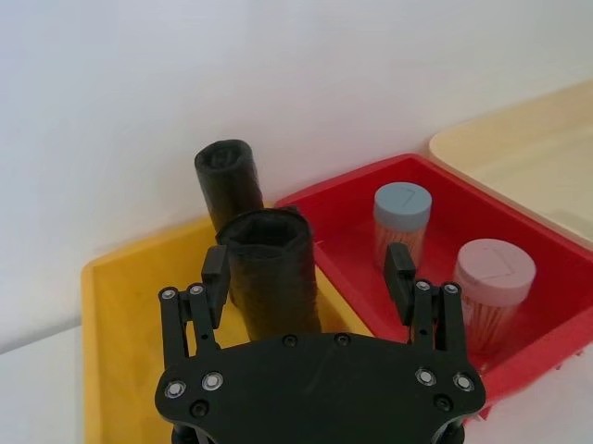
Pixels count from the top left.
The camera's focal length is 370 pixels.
Which is the closer of the two, the garbage bag near (272, 277) or pixel (182, 379)?
Pixel (182, 379).
Which is further off, pixel (18, 270) or pixel (466, 107)?
Pixel (466, 107).
Say the depth of pixel (506, 30). Give it in centimetres.
Roughly 43.5 cm.
Pixel (497, 355) is how far from the camera in centimetres?
Roughly 30.1 cm.
closer one? pixel (451, 110) / pixel (52, 181)
Pixel (52, 181).
For the log: distance between pixel (451, 110) and the garbage bag near (272, 277) in centimetres?
Roughly 39.2 cm.
How much is the distance from pixel (466, 107) to pixel (497, 355) in centimetres?
Roughly 31.8 cm.
